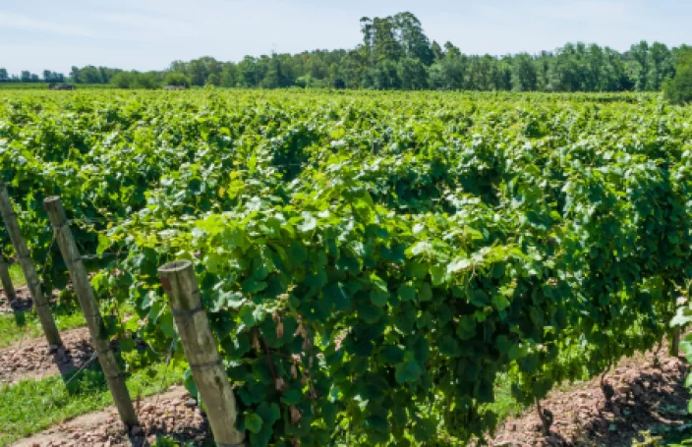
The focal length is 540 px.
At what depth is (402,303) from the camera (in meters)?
2.63

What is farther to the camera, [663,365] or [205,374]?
[663,365]

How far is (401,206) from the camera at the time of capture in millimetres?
4375

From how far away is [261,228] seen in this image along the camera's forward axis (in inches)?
84.4

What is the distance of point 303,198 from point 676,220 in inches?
140

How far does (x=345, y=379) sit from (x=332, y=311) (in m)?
0.38

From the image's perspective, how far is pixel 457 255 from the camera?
8.68 ft

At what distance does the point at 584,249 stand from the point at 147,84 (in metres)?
74.2

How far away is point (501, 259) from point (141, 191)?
4191mm

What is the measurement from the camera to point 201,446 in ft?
12.8

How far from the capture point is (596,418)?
4.18m

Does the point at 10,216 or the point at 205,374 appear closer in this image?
the point at 205,374

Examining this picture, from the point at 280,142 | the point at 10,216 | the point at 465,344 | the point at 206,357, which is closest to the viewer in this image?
the point at 206,357

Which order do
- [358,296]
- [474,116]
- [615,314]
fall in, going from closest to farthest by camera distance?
1. [358,296]
2. [615,314]
3. [474,116]

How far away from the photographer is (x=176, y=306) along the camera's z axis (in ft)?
6.32

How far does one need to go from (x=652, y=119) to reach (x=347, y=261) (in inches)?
317

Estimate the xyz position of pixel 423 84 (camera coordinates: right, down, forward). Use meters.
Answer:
(10.30, -18.50, 72.38)

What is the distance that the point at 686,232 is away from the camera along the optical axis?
4672 mm

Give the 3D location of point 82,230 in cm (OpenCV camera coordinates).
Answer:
(-250, 7, 514)

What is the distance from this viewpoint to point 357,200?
271 cm

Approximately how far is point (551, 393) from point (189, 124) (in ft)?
25.4

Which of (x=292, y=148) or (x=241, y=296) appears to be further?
(x=292, y=148)

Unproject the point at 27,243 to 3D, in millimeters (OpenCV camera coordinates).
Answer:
(-3467, 214, 5895)
